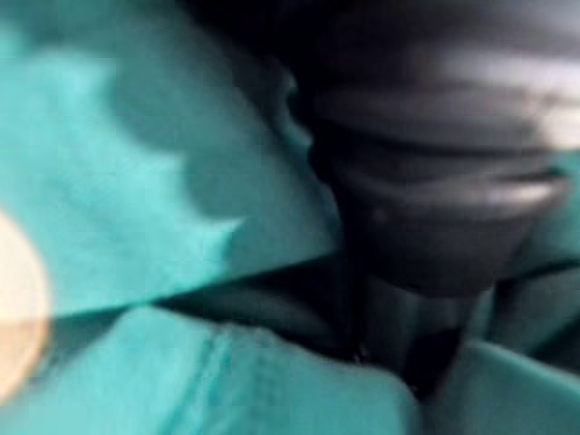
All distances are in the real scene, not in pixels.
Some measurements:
(1) How distant is pixel [220, 415] from pixel [371, 95]? Use a full sentence.
Solution: The Euclidean distance from pixel [371, 95] to pixel [220, 415] measures 3 inches.
(2) What's the camera's distance to pixel [240, 150]? Use a full sentence.
Solution: The picture puts pixel [240, 150] at a depth of 3 inches.
(3) So how far is pixel [240, 150] from pixel [459, 203]? Use a full sentence.
Solution: The distance from pixel [240, 150] to pixel [459, 203] is 2 inches.
(4) the depth at pixel [220, 415]? Use a full sentence.
Solution: The range from the camera to pixel [220, 415] is 2 inches.
